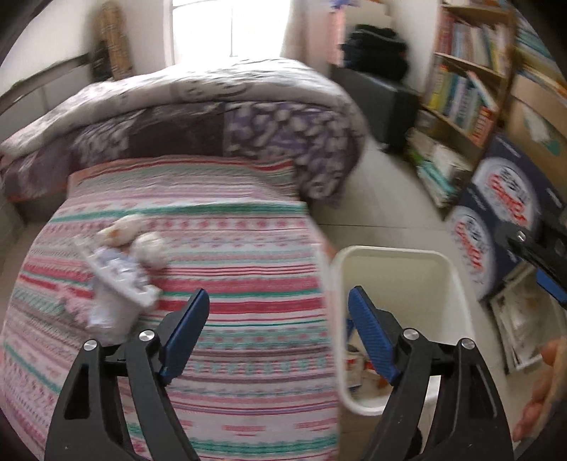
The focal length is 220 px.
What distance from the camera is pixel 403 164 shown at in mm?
1023

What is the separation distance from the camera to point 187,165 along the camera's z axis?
16.11 inches

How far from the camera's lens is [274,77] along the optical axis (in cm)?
46.9

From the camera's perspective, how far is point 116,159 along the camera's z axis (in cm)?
42.9

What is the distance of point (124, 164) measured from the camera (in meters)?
0.420

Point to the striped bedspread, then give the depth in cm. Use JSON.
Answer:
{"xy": [227, 255], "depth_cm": 27.7}

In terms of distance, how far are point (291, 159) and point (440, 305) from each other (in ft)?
1.339

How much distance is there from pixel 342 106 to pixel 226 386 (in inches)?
23.48

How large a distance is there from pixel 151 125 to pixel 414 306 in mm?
704

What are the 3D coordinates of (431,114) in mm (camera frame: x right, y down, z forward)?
(743, -589, 750)

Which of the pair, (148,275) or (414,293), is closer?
(148,275)

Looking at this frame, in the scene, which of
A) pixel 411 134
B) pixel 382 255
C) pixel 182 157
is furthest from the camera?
pixel 411 134

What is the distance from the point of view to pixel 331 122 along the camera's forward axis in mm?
436

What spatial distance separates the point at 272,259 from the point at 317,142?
11.21 inches

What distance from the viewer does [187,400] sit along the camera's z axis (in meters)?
0.159

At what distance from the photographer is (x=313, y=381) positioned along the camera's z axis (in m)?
0.182

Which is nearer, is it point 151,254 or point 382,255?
point 151,254

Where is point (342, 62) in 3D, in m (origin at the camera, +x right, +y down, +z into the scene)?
(0.520, -1.417, 1.327)
